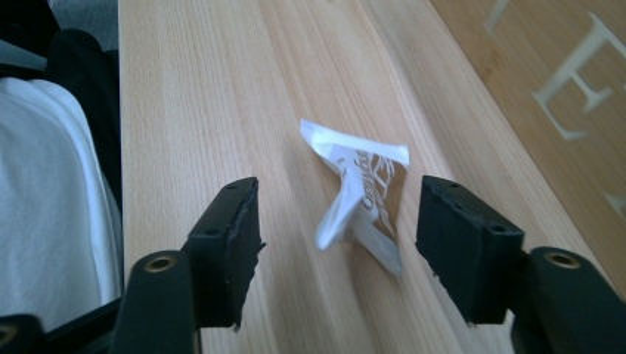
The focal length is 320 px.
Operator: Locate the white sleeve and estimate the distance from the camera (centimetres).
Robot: x=50, y=199, 15.7 cm
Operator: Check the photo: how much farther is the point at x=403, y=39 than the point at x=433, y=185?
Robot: By about 8.4 cm.
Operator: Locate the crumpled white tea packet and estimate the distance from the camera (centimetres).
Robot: x=362, y=195, 9.9 cm
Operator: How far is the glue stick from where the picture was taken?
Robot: I can't tell, because I don't see any glue stick.
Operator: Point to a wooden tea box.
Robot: x=545, y=81
